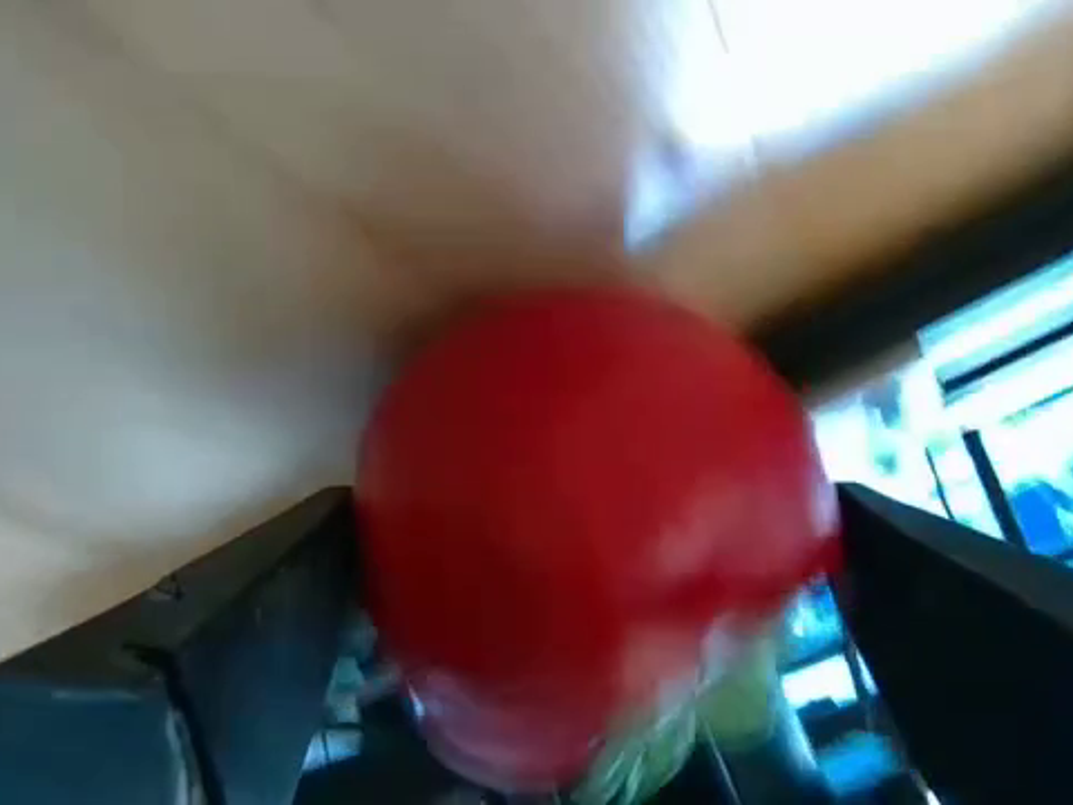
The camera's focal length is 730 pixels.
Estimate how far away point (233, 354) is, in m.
0.108
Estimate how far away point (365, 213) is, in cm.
9.3
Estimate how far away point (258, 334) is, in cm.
10.6
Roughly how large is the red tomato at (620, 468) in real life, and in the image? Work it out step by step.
Real size: about 6.3 cm
Edge pixels: (389, 653), (758, 358)
Size in the image = sqrt((758 - 389)^2 + (653 - 358)^2) = 472 px
